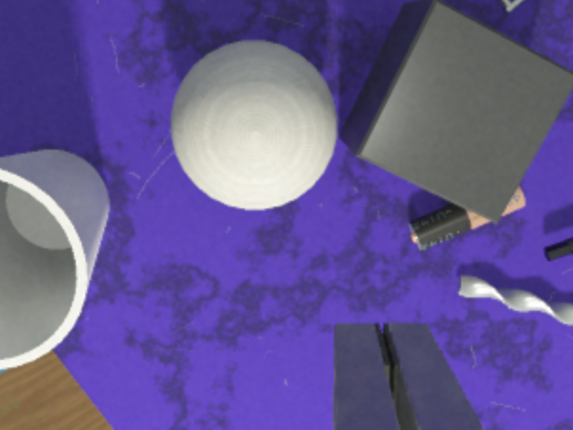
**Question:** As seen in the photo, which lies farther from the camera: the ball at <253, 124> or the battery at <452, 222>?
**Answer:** battery

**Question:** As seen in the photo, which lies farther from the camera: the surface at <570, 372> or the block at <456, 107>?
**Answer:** surface at <570, 372>

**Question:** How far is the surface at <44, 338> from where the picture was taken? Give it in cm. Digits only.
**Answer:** 26.7

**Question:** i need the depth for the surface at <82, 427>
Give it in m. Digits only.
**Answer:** 1.028

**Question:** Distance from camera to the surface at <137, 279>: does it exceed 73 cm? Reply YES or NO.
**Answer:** NO

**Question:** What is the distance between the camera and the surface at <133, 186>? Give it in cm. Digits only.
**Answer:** 36.4

